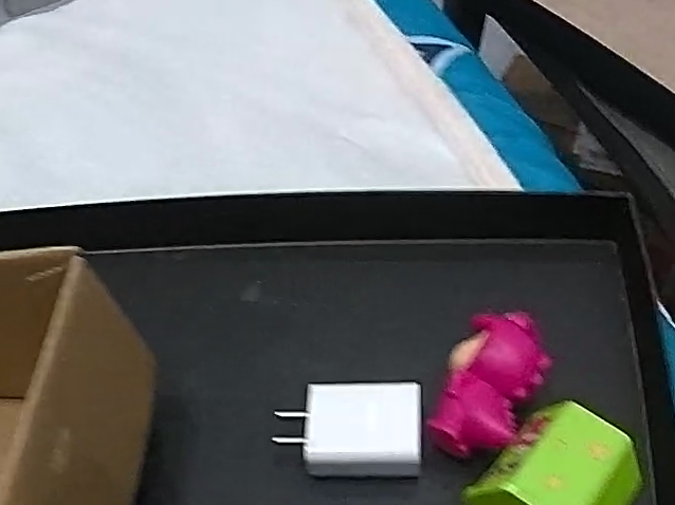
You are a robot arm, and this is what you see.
Locate the black tray at x=444, y=254 first; is the cardboard box at x=64, y=424 on its left or right side in the image?
left
Pretend the robot grabs the cardboard box at x=64, y=424 and brings it to the green cube at x=553, y=490. Does the gripper carry it left or right in the frame?
right
In the image, is the pink toy up or down from the green cube at x=553, y=490?
up
Is the pink toy narrow enough to be grasped by fingers that can open only to 0.07 meters? (Y/N)
Y
Which side of the white charger is the pink toy on in the image, left or right?
right
To be placed on the black tray at x=444, y=254, does the white charger have to go down or up in the frame?
up
